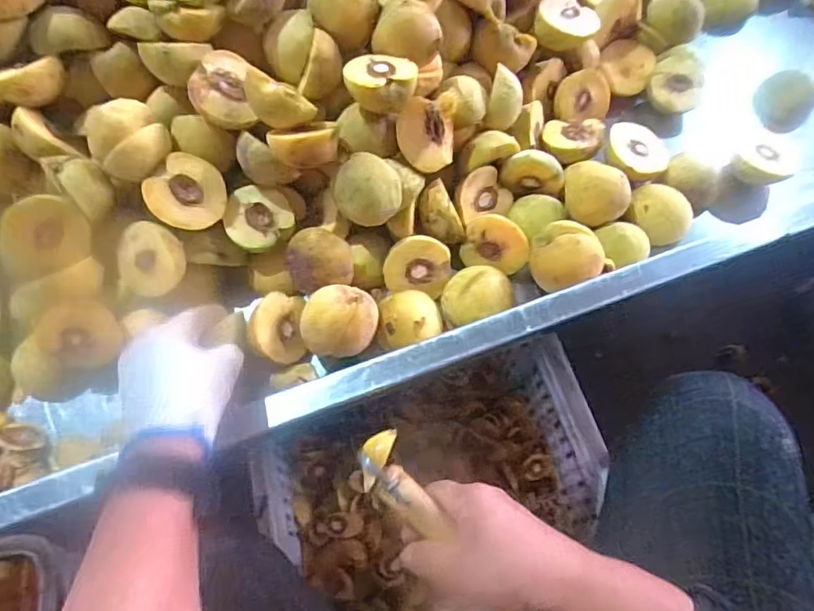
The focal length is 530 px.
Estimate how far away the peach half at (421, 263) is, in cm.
46.8
